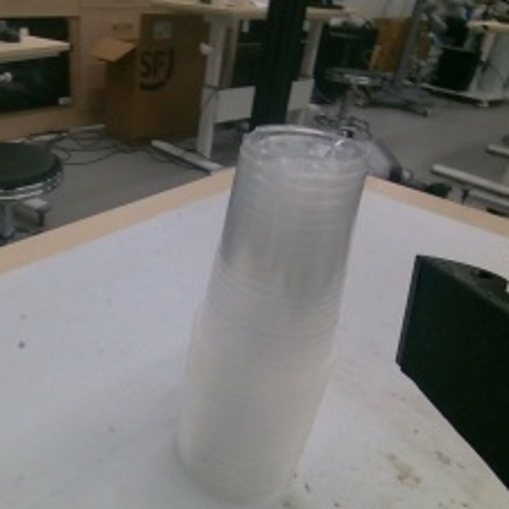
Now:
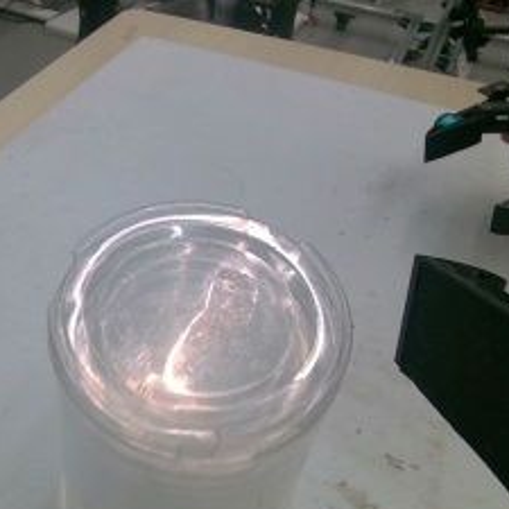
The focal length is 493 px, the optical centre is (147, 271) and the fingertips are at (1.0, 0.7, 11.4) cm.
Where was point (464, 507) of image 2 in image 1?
[502, 504]
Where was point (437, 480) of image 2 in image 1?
[480, 480]
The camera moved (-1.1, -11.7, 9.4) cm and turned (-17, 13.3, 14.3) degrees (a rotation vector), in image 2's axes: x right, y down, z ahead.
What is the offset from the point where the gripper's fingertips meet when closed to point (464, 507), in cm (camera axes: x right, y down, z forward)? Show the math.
In image 1: (502, 504)
Lens distortion: small
Without the rotation = (502, 504) rotated by (17, -13.3, -14.3) degrees = (357, 263)
Disparity in y = 263 − 507 = -244 px
Pixels from centre = 263 − 271 = -8 px
Depth = (focal length × move down − pixels from centre × move ahead) ÷ disparity = (493 × (-11.7) − (-8) × 9.4) ÷ (-244) = (-5768.1 − (-75.2)) ÷ (-244) = -5692.9 ÷ (-244) = 23.3 cm
Right of the camera ≈ 15.2 cm
Down from the camera ≈ 11.3 cm
Offset = (right, down, depth) − fingertips = (15.2, 11.3, 23.3) − (1.0, 0.7, 11.4) = (14.2, 10.6, 11.9) cm
Would the fingertips close on that exact spot? no
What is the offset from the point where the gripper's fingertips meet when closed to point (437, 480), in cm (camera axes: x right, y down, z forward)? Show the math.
In image 1: (480, 480)
Lens distortion: small
Without the rotation = (480, 480) rotated by (17, -13.3, -14.3) degrees = (339, 250)
Disparity in y = 250 − 480 = -230 px
Pixels from centre = 250 − 271 = -21 px
Depth = (focal length × move down − pixels from centre × move ahead) ÷ disparity = (493 × (-11.7) − (-21) × 9.4) ÷ (-230) = (-5768.1 − (-197.4)) ÷ (-230) = -5570.7 ÷ (-230) = 24.2 cm
Right of the camera ≈ 14.4 cm
Down from the camera ≈ 10.4 cm
Offset = (right, down, depth) − fingertips = (14.4, 10.4, 24.2) − (1.0, 0.7, 11.4) = (13.4, 9.7, 12.8) cm
Would the fingertips close on that exact spot? no
